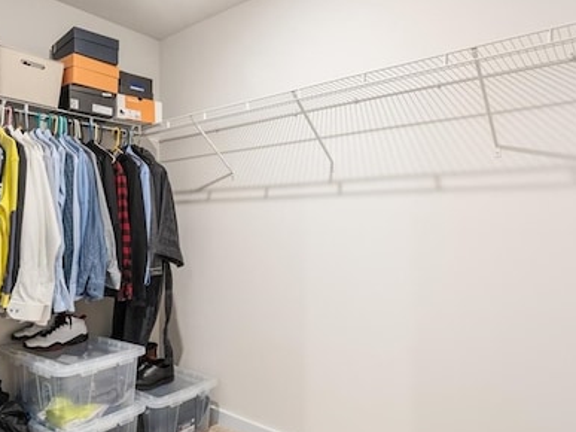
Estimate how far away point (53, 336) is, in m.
2.289
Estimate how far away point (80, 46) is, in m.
2.377
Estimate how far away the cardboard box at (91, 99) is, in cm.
237.3
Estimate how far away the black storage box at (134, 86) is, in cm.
262.7
